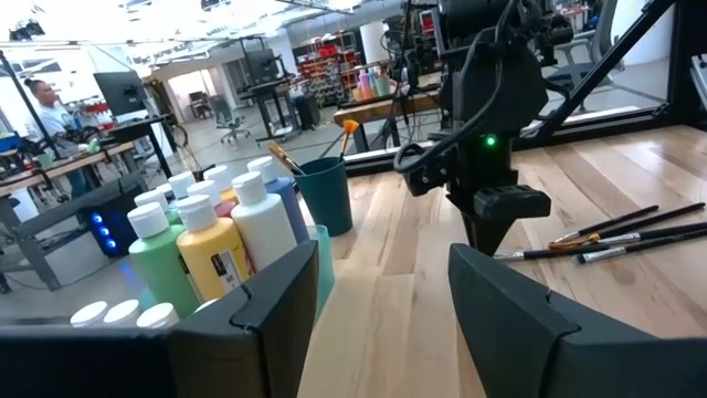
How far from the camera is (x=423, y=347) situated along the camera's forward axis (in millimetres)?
283

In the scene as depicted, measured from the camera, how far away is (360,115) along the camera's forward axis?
4.252 ft

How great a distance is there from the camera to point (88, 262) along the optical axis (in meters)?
2.823

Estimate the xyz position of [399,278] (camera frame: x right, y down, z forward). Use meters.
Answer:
(0.045, 0.078, 0.368)

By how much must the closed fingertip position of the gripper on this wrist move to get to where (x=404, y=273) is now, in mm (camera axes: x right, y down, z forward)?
(41, 56, 264)

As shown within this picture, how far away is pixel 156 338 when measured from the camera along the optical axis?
0.035m

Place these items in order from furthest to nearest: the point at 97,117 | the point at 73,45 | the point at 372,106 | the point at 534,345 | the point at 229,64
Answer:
the point at 229,64
the point at 73,45
the point at 97,117
the point at 372,106
the point at 534,345

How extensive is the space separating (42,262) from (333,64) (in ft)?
11.263

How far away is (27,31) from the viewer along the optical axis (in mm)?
3289

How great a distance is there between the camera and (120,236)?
3.051 m

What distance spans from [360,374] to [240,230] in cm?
15.1

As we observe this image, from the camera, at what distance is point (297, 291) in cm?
7.7

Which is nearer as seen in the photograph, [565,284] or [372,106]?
[565,284]

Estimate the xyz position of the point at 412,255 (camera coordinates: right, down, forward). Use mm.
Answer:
(63, 60, 399)

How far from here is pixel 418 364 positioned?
0.270 metres

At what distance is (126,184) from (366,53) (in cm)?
254.4

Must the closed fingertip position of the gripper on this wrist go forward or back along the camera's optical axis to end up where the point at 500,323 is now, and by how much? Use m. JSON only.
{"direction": "back", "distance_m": 0.034}

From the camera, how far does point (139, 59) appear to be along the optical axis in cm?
393.7

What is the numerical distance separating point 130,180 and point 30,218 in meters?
0.732

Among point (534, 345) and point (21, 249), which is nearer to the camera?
point (534, 345)

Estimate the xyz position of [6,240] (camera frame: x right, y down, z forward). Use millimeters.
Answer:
(-2723, 300, 2756)

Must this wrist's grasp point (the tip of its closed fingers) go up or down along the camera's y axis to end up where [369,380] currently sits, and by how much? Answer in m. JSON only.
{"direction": "down", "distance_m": 0.115}

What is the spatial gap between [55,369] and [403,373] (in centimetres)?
26.5

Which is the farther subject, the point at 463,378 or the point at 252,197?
the point at 252,197

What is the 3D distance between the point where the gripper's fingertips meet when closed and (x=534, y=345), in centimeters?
5.1

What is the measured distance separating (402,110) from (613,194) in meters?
0.931

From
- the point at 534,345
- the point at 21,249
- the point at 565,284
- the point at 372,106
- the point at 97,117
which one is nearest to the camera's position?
the point at 534,345
